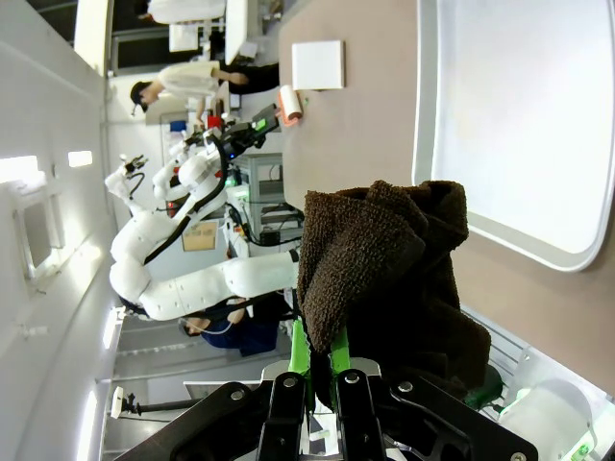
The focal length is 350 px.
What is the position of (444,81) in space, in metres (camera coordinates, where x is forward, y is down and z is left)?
(0.428, -0.216, -0.189)

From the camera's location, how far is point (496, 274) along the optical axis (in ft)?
1.290

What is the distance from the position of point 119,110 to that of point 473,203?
643.2 cm

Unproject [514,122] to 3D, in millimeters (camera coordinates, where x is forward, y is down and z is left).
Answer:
(336, -130, -235)

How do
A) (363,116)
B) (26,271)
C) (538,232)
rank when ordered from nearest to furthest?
(538,232) → (363,116) → (26,271)

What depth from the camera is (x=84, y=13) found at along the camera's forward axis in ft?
13.799

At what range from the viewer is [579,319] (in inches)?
10.89

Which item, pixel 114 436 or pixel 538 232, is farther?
pixel 114 436

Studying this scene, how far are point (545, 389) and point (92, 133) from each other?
18.838ft

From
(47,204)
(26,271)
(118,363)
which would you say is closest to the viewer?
(26,271)

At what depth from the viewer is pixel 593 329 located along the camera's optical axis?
260mm

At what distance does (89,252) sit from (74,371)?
1.799m

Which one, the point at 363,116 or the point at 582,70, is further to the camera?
the point at 363,116

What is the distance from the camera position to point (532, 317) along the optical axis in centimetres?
34.0

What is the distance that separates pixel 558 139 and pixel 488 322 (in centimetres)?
26.5

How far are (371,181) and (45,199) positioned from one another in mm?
3325

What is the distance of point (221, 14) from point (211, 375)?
166.87 inches

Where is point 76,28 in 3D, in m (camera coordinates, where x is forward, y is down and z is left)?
(4.236, -3.537, 3.905)

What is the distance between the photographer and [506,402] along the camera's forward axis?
1.692 ft

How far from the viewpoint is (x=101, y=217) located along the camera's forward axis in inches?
186.36

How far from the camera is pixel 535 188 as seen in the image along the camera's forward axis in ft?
1.062

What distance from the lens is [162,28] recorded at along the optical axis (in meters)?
5.365

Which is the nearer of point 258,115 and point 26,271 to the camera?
point 258,115
